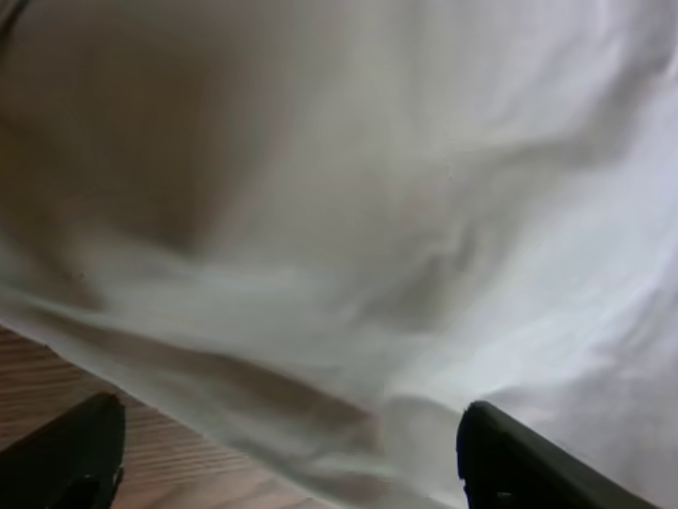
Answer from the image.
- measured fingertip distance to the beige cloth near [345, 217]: 6 cm
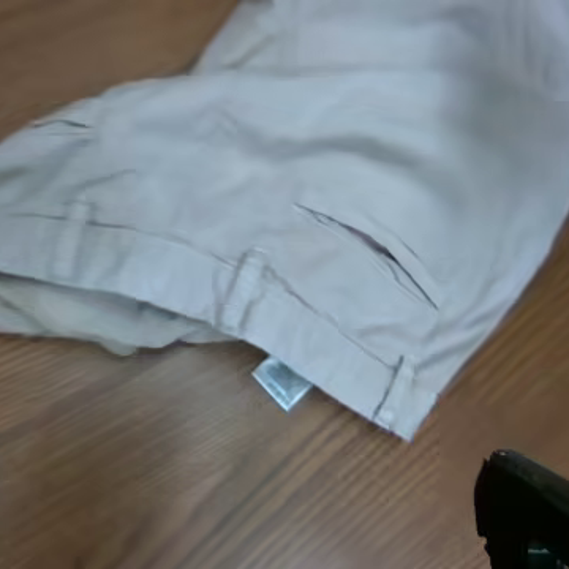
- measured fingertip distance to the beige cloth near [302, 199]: 30 cm
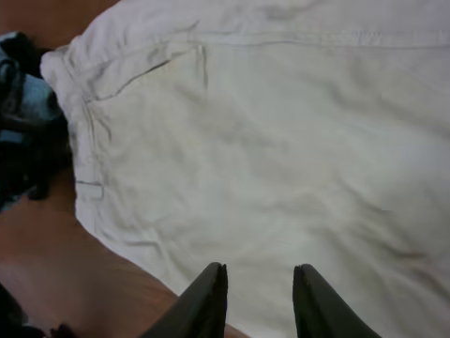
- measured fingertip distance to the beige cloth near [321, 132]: 15 cm
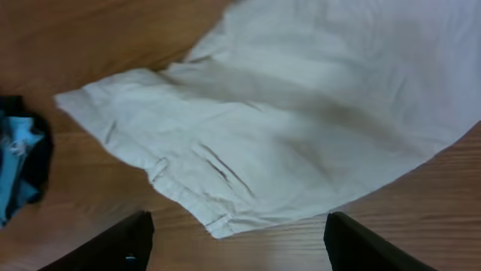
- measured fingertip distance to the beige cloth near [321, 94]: 27 cm
